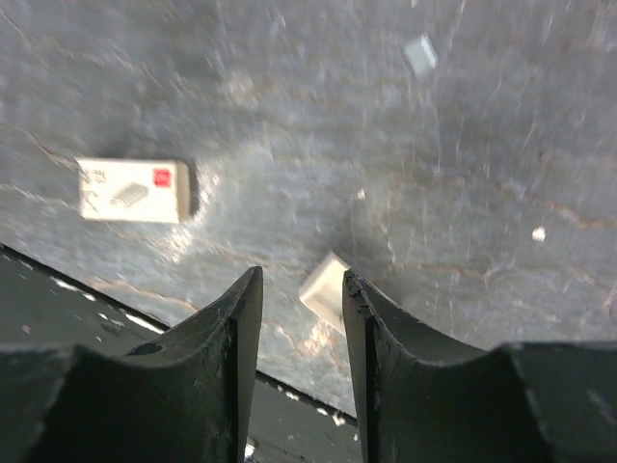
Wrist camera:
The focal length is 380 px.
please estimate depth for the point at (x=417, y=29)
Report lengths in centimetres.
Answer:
I'd estimate 18 cm.
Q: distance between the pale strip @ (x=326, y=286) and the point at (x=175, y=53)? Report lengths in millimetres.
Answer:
145 mm or so.
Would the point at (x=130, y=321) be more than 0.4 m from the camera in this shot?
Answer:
No
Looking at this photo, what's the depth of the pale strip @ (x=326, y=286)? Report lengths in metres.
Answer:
Maybe 0.21 m.
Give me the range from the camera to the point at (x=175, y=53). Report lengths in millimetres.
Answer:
The depth is 193 mm.
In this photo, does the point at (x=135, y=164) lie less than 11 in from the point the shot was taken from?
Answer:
Yes
